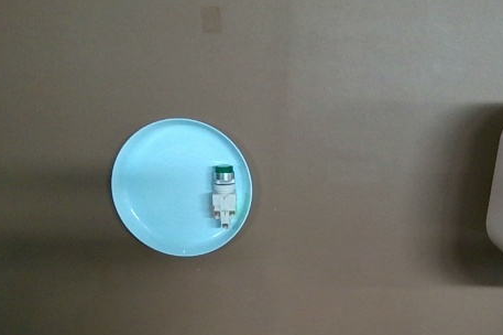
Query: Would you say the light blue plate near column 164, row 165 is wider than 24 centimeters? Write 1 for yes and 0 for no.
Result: 0
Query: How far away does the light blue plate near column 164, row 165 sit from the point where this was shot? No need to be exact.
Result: Close to 57 centimeters.
